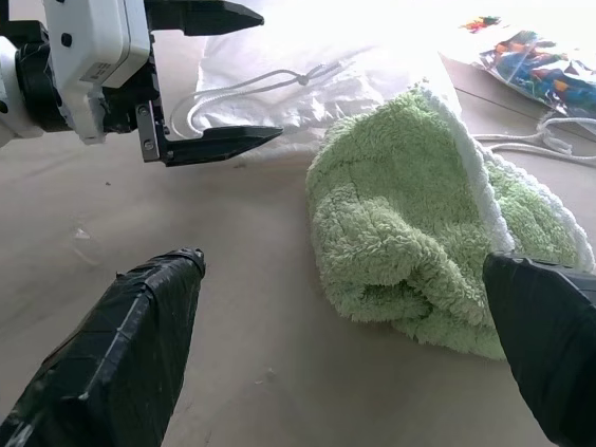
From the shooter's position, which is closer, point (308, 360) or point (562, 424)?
point (562, 424)

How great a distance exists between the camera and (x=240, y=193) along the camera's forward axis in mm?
264

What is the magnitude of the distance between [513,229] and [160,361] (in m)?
0.165

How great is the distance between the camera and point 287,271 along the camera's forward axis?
22.2 cm

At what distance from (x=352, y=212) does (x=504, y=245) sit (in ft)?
0.215

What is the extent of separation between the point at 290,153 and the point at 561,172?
194mm

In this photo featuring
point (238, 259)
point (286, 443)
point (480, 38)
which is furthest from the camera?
point (480, 38)

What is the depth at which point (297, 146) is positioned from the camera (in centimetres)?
27.9

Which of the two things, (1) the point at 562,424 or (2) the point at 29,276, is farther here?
(2) the point at 29,276

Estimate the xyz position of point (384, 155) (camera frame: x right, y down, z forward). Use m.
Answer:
(0.047, -0.037, 0.228)

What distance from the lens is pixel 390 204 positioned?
0.651 ft

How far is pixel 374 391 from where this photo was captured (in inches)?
6.91

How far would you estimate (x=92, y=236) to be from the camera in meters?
0.240

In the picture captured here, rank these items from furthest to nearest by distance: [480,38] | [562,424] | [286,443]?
[480,38] > [286,443] > [562,424]

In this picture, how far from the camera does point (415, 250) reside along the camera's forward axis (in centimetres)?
16.3

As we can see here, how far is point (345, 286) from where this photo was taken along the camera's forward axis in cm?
18.4

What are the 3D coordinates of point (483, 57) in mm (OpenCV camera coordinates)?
(171, -153, 383)

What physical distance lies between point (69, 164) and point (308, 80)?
0.578 feet

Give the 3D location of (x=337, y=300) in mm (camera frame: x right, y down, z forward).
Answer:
(18, 34, 186)

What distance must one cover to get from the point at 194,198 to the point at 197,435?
0.458ft

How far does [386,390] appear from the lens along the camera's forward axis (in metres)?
0.176

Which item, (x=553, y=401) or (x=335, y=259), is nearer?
(x=553, y=401)
